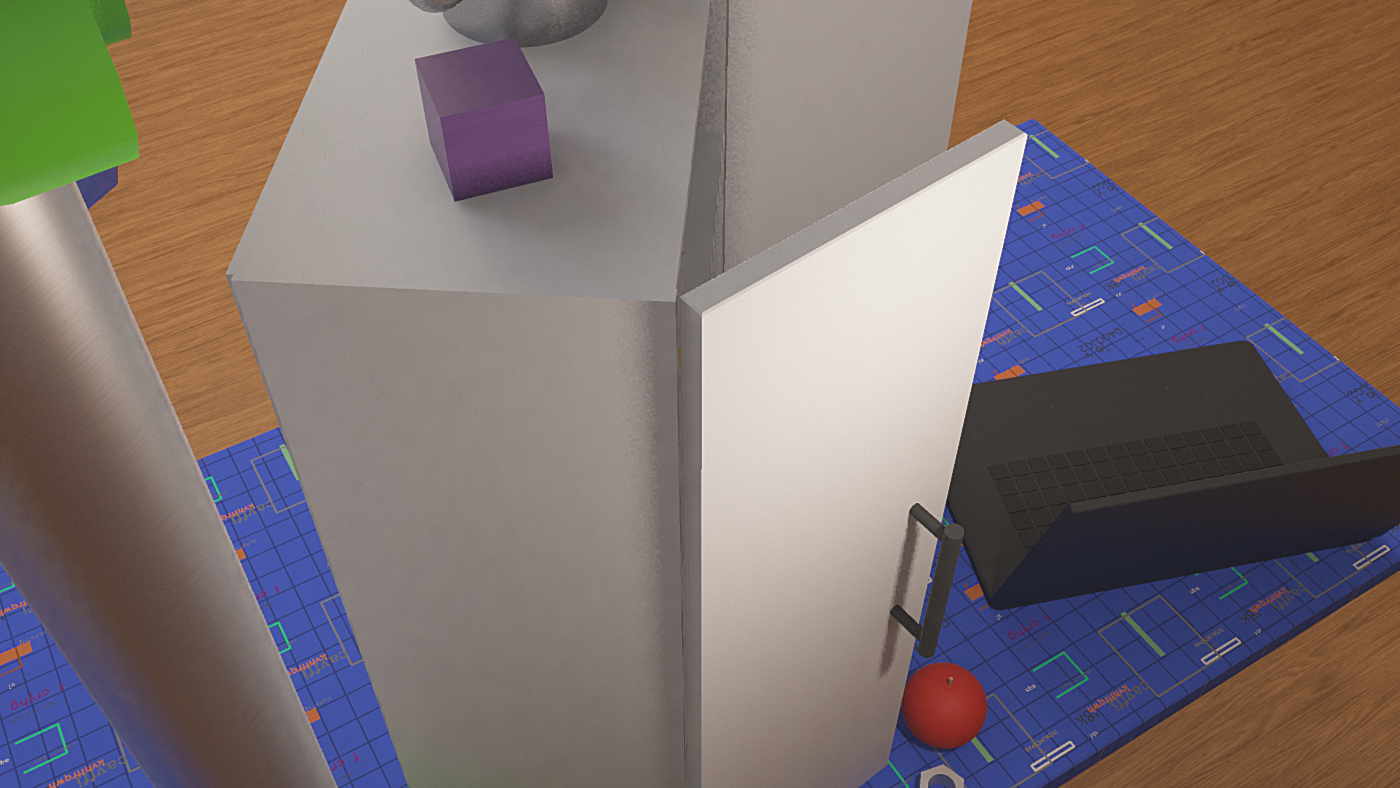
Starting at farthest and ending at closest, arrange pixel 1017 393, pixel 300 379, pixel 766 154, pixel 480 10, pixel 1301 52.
pixel 1301 52 → pixel 1017 393 → pixel 766 154 → pixel 480 10 → pixel 300 379

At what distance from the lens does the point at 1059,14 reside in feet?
10.049

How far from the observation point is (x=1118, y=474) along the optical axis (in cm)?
121.9

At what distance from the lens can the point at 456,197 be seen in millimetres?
562

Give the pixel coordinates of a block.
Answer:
(485, 118)

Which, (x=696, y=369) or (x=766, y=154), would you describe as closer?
(x=696, y=369)

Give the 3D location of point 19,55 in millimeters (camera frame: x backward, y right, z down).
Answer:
(-295, -149, -74)

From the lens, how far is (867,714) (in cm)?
93.6

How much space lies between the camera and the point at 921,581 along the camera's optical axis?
846mm

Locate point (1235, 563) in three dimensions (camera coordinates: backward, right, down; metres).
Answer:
(-1.159, 0.460, 0.145)

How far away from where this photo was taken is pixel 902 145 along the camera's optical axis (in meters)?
0.998

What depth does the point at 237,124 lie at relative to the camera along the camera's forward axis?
2.791 metres

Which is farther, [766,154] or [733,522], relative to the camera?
[766,154]

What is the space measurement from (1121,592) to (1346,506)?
0.191m

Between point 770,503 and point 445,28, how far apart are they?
10.89 inches

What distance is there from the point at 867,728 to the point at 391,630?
15.14 inches

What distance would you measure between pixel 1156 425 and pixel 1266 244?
1.470 meters

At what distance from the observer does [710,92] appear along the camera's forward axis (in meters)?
0.893
